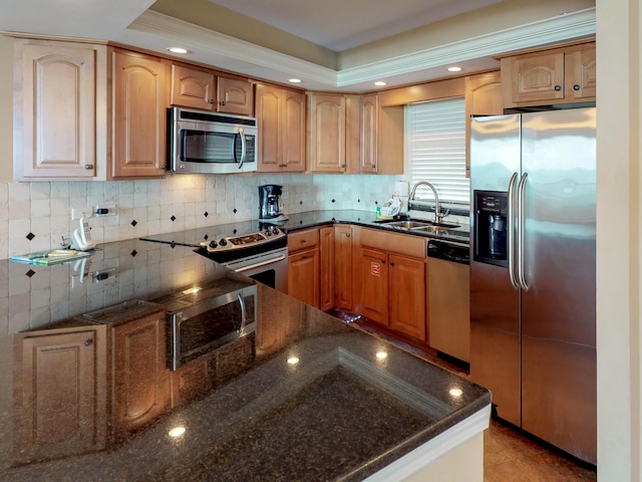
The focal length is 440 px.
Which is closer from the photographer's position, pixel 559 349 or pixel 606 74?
pixel 606 74

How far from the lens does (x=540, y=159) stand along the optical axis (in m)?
2.26

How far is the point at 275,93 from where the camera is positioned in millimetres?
3834

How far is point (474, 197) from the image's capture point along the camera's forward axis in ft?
8.61

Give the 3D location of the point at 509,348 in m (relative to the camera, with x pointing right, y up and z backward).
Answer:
(1.07, -0.62, -2.53)

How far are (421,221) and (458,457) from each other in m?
3.30

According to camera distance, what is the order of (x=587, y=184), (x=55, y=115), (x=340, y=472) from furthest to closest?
(x=55, y=115) > (x=587, y=184) > (x=340, y=472)

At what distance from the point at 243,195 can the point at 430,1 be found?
7.05ft

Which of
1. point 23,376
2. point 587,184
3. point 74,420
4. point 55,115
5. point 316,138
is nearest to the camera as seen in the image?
point 74,420

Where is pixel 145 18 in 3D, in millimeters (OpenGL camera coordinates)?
(-966, 1226, -2445)

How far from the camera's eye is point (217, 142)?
3283mm

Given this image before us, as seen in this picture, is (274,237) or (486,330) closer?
(486,330)

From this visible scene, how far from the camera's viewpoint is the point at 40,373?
3.36 ft

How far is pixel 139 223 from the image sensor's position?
323cm

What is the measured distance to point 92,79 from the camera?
2.57m

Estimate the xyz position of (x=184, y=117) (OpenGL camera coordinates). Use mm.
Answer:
(-931, 835, -3012)

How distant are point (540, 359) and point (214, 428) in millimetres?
2117

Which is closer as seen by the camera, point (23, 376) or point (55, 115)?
point (23, 376)

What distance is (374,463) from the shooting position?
706mm

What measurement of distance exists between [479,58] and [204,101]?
195 cm

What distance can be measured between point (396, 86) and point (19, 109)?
2.89 meters

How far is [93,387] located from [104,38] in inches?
89.6

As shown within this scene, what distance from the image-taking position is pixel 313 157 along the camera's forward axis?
4.24 m
